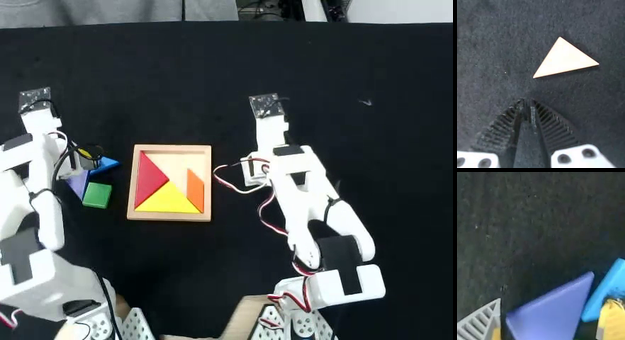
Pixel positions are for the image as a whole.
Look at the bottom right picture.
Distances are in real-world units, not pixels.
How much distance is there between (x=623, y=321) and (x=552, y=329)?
0.032 meters

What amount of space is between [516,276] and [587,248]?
3.7 centimetres

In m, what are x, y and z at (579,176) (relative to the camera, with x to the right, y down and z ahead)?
(0.018, -0.036, 0.129)

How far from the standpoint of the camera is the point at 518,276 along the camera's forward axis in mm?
131

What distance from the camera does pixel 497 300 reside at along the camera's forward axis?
0.122 m

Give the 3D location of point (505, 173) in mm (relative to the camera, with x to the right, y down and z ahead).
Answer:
(-17, -38, 126)

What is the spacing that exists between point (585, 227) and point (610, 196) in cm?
1.8

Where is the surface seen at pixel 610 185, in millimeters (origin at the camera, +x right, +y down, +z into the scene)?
(32, -32, 130)

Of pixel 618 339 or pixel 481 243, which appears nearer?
pixel 618 339

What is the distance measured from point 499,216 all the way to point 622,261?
2.37 inches

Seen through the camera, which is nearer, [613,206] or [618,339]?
[618,339]

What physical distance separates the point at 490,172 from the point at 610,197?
2.22 inches

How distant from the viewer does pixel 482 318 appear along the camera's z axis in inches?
4.26

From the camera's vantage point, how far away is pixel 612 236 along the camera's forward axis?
0.133 m

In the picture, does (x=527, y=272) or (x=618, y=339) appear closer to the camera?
(x=618, y=339)

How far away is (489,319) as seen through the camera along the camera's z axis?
0.351ft

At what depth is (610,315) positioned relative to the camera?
113 mm

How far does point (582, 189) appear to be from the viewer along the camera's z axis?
0.130 m

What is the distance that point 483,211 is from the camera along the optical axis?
0.127 metres

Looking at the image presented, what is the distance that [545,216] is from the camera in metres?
0.130
